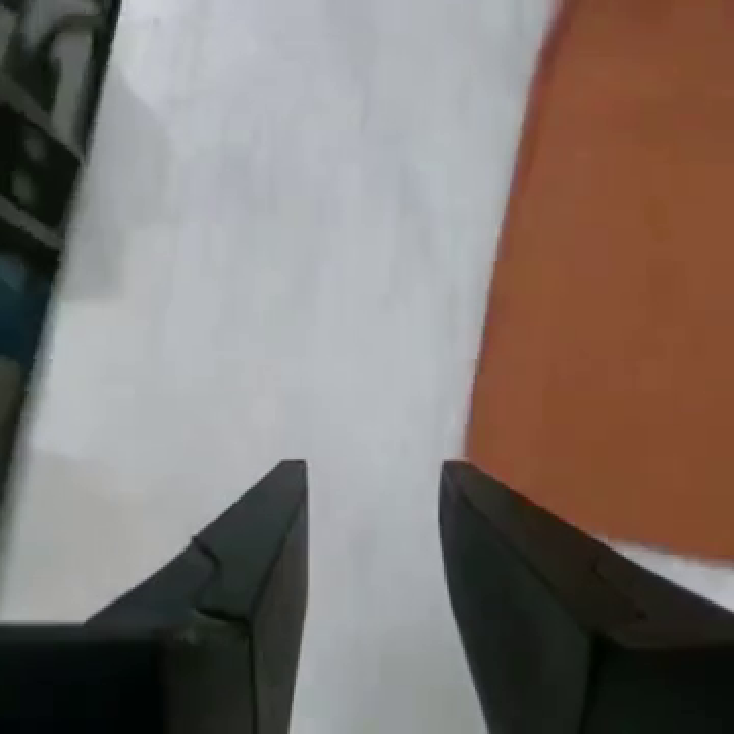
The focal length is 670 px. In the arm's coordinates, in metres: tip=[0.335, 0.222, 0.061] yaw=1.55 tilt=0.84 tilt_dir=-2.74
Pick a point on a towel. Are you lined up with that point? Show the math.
Towel: pixel (720, 286)
Where the gripper would land, going straight down: (463, 533)
Error right in the image ~ 0.067 m
Error up in the image ~ 0.055 m
Image right, in the arm's axes = (cos(yaw), sin(yaw)) = (cos(1.55), sin(1.55)) = (0.021, 1.000)
Image up, in the arm's axes = (-sin(yaw), cos(yaw)) = (-1.000, 0.021)
Move = error right * image right + error up * image up = 0.067 * (0.021, 1.000) + 0.055 * (-1.000, 0.021) = (-0.054, 0.068) m
Goal = tip + move = (0.335, 0.222) + (-0.054, 0.068) = (0.281, 0.290) m
Length of the move = sqrt((-0.054)**2 + 0.068**2) = 0.087 m
Lined up (within 0.02 m)? 0.087 >= 0.02, so no
